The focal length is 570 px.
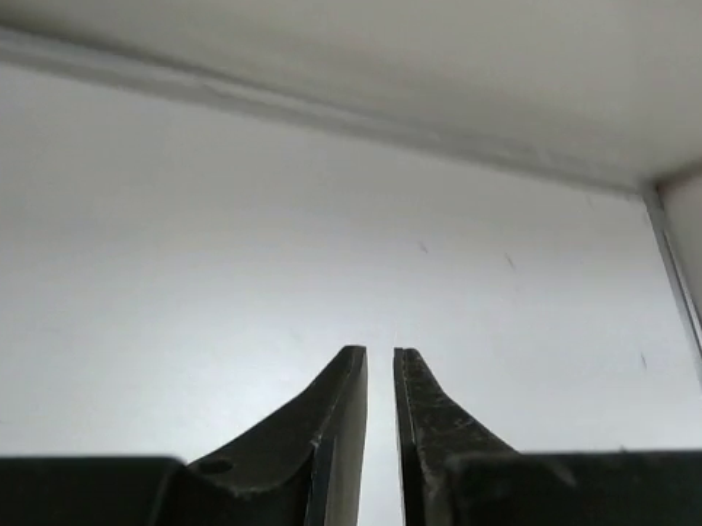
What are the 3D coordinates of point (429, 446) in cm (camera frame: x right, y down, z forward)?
(1.1, 2.6, 7.9)

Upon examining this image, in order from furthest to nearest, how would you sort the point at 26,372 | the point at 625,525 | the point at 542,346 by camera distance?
the point at 542,346, the point at 26,372, the point at 625,525

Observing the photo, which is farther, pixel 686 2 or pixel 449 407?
pixel 686 2

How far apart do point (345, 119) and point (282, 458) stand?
0.53 meters

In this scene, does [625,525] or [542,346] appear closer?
[625,525]

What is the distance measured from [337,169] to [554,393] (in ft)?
1.00

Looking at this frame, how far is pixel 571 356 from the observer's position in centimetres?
57.0

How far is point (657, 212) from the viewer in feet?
2.46

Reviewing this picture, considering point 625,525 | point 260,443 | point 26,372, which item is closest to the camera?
point 625,525

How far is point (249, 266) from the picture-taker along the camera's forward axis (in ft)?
1.54

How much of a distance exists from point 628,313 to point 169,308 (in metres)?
0.50

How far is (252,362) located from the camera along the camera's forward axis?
43.7 cm

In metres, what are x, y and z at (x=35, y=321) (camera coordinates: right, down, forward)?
(-0.209, 0.040, 0.393)

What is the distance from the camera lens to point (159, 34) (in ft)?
1.67

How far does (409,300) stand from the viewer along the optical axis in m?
0.52

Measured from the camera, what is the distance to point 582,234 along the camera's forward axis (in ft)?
2.15

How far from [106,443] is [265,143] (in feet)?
0.93

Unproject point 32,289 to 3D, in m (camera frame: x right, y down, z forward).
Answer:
(-0.214, 0.019, 0.400)

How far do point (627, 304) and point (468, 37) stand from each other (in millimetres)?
356

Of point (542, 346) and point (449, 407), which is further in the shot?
point (542, 346)

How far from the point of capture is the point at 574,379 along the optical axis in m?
0.56

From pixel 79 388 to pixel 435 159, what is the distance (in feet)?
1.31

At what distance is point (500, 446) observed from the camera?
0.265 feet
